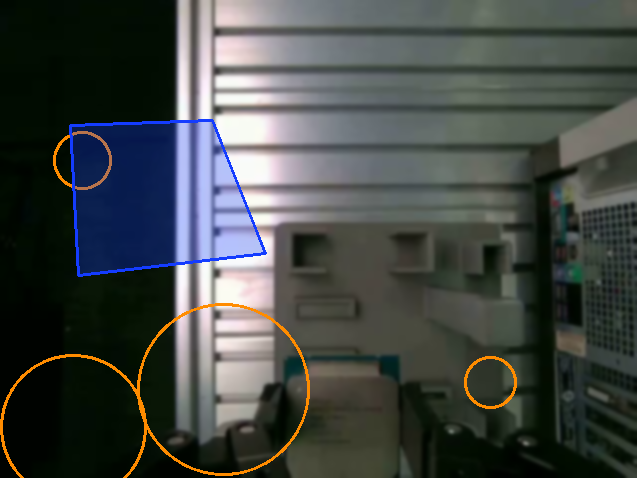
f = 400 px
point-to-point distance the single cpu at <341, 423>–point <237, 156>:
0.202m
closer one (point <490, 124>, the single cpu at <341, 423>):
the single cpu at <341, 423>
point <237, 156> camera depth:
0.285m
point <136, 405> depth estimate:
1.069m
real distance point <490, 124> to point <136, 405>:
1.129m
